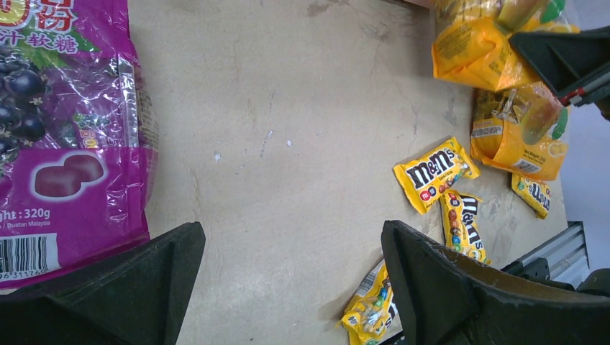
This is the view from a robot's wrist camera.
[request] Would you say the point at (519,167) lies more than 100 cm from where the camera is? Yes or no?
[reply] no
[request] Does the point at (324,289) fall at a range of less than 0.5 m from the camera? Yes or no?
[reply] yes
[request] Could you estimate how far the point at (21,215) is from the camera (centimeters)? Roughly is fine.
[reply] It's roughly 16 cm from the lens.
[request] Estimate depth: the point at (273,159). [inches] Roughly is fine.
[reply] Roughly 11 in from the viewpoint.
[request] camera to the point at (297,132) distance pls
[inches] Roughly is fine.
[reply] I'd estimate 12 in.
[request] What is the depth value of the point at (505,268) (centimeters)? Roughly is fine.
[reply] Somewhere near 49 cm.
